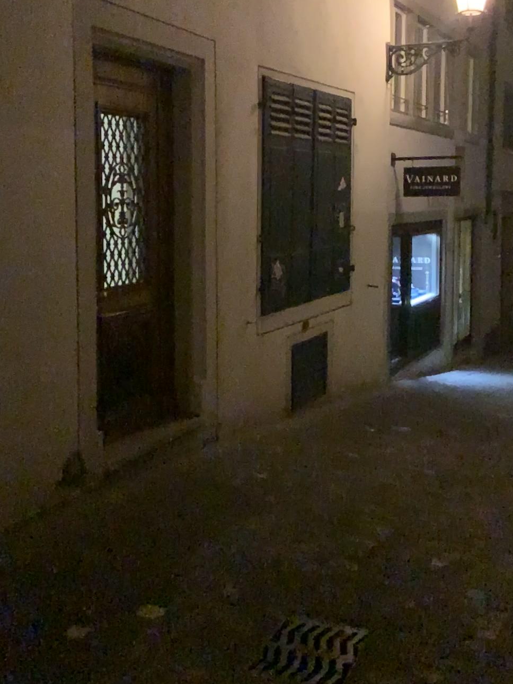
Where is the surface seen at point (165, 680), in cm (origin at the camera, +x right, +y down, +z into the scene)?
(-33, 122, 317)

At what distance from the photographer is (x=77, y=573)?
13.3ft

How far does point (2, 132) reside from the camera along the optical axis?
413cm

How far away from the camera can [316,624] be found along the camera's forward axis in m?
3.60

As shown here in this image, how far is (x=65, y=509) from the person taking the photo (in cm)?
473

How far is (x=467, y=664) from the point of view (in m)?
3.22

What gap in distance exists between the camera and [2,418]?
438 cm

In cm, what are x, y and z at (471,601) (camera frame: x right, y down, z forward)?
(93, 112, 374)

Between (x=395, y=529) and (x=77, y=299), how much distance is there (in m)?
2.19

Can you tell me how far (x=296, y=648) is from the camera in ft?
11.2

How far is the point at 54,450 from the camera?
4861 millimetres

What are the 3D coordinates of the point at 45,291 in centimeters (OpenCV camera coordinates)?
(-114, -28, 461)

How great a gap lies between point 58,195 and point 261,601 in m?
2.37

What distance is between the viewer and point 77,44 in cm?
463
